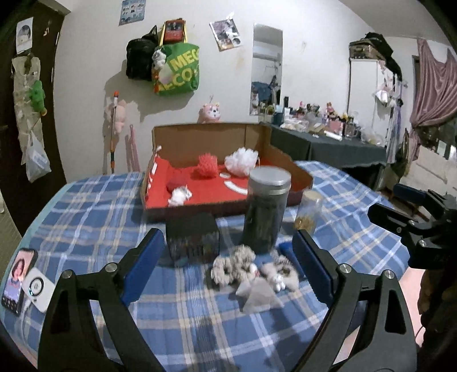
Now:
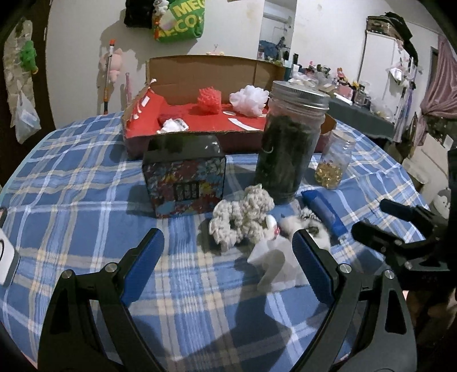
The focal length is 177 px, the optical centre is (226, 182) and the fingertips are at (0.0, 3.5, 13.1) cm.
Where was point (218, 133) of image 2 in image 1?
[215, 205]
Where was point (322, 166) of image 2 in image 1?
[299, 220]
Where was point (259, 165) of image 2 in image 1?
[245, 229]
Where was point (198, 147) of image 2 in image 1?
[201, 222]
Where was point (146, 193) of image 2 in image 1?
[165, 250]
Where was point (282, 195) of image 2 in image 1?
[263, 248]
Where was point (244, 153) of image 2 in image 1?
[237, 215]
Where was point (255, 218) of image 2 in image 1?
[241, 266]
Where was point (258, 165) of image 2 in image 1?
[244, 227]
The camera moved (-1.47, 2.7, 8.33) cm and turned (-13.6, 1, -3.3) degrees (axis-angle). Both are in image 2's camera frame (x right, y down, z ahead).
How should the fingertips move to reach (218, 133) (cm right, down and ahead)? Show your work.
Match in image 1: (215, 205)
Lens distortion: small
With the camera's turn undone = (215, 205) rotated by (13.6, -1, 3.3) degrees = (212, 162)
Disparity in y = 162 - 133 = 29 px
Pixels from centre = 162 - 182 = -20 px
Depth = (focal length * move down - pixels from centre * move ahead) / disparity = (177 * 2.7 - (-20) * 8.33) / 29 = (477.9 - (-166.6)) / 29 = 644.5 / 29 = 22.2 cm
Right of the camera ≈ -1.1 cm
Down from the camera ≈ -6.3 cm
Offset = (right, down, depth) - fingertips = (-1.1, -6.3, 22.2) - (0.0, 3.5, 13.1) = (-1.1, -9.8, 9.1) cm
Between the fingers? no
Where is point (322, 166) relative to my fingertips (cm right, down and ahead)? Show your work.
Match in image 1: (299, 220)
Lens distortion: too large to triangulate
Depth by eye ≈ 22.6 cm
Right of the camera ≈ 13.7 cm
Down from the camera ≈ -2.3 cm
Offset = (right, down, depth) - fingertips = (13.7, -2.3, 22.6) - (0.0, 3.5, 13.1) = (13.7, -5.8, 9.5) cm
Between the fingers? no
